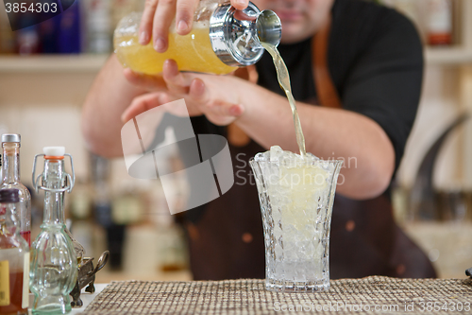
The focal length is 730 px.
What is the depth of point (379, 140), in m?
1.002
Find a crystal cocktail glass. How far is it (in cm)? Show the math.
Pixel: (296, 219)
Opposite edges: (293, 153), (298, 290)
Span in pixels = √((298 - 293)² + (290 - 153)²) = 137 px
Real span ≈ 14.3 cm
Depth = focal length × real span / span in pixels = 730 × 14.3 / 137 = 76.2 cm
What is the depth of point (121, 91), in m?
1.024
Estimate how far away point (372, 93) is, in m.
1.051
